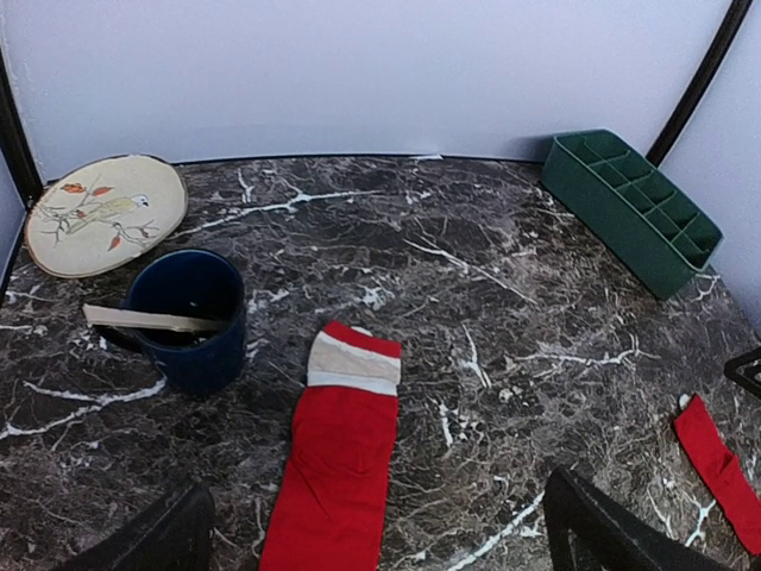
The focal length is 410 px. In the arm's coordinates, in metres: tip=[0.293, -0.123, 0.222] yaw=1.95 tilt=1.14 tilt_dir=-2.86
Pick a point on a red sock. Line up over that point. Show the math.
Red sock: at (326, 524)
Where the gripper would land: (316, 552)
Offset right in the image ≈ 0.007 m
Offset up in the image ≈ 0.022 m
Image right, in the arm's axes = (cos(yaw), sin(yaw)) = (cos(1.95), sin(1.95)) = (-0.370, 0.929)
Image up, in the arm's axes = (-sin(yaw), cos(yaw)) = (-0.929, -0.370)
Move = offset right × image right + offset up × image up = 0.007 × (-0.370, 0.929) + 0.022 × (-0.929, -0.370) = (-0.023, -0.002) m
Target = tip + move = (0.293, -0.123) + (-0.023, -0.002) = (0.270, -0.125) m
Length of the move = √((-0.023)² + (-0.002)²) = 0.023 m
Lined up already (within 0.02 m)? 0.023 ≥ 0.02, so no
